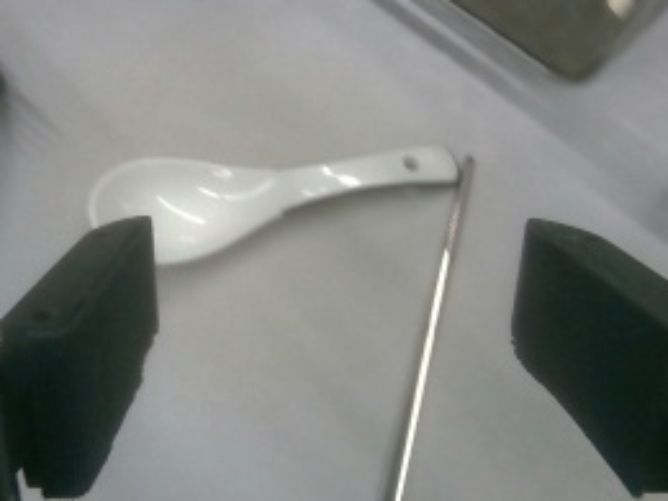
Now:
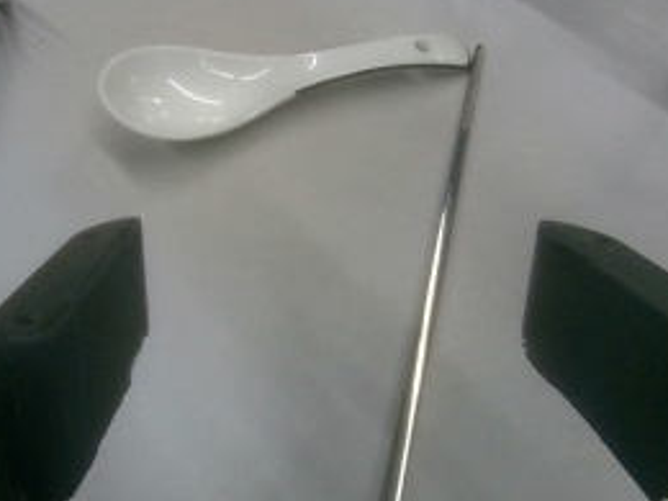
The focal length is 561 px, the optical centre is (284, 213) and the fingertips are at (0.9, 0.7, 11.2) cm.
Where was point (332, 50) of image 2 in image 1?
[321, 166]
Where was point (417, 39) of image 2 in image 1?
[406, 155]
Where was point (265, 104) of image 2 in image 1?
[251, 224]
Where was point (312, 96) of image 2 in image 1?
[298, 216]
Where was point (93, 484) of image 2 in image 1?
out of view
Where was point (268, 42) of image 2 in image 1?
[259, 153]
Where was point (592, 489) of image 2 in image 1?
out of view
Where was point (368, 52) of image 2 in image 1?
[356, 169]
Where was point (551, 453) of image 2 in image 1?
out of view
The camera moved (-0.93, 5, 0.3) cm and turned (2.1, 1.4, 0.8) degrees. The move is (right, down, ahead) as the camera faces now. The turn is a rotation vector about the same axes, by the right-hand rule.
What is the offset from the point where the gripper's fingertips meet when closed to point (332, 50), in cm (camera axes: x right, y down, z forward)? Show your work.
In image 1: (321, 166)
Lens distortion: small
Without the rotation = (321, 166) rotated by (-2.1, -1.4, -0.8) degrees = (307, 186)
Shift in y = 186 − 50 = 136 px
Pixels from centre = 186 − 213 = -27 px
Depth = (focal length × move down − pixels from centre × move ahead) ÷ shift = (561 × 5 − (-27) × 0.3) ÷ 136 = (2805 − (-8.1)) ÷ 136 = 2813.1 ÷ 136 = 20.7 cm
Right of the camera = (x − centre x) × depth ÷ focal length = (332 − 284) × 20.7 ÷ 561 = 1.8 cm
Down from the camera = (y − centre y) × depth ÷ focal length = (50 − 213) × 20.7 ÷ 561 = -6.0 cm
From the fingertips = (right, down, depth) − fingertips = (1.8, -6.0, 20.7) − (0.9, 0.7, 11.2) = (0.9, -6.7, 9.5) cm
Between the fingers? no
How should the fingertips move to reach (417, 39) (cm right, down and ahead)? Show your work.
In image 1: (406, 155)
Lens distortion: small
Without the rotation = (406, 155) rotated by (-2.1, -1.4, -0.8) degrees = (391, 174)
Shift in y = 174 − 39 = 135 px
Pixels from centre = 174 − 213 = -39 px
Depth = (focal length × move down − pixels from centre × move ahead) ÷ shift = (561 × 5 − (-39) × 0.3) ÷ 135 = (2805 − (-11.7)) ÷ 135 = 2816.7 ÷ 135 = 20.9 cm
Right of the camera = (x − centre x) × depth ÷ focal length = (417 − 284) × 20.9 ÷ 561 = 5.0 cm
Down from the camera = (y − centre y) × depth ÷ focal length = (39 − 213) × 20.9 ÷ 561 = -6.5 cm
From the fingertips = (right, down, depth) − fingertips = (5.0, -6.5, 20.9) − (0.9, 0.7, 11.2) = (4.1, -7.2, 9.7) cm
Between the fingers? no
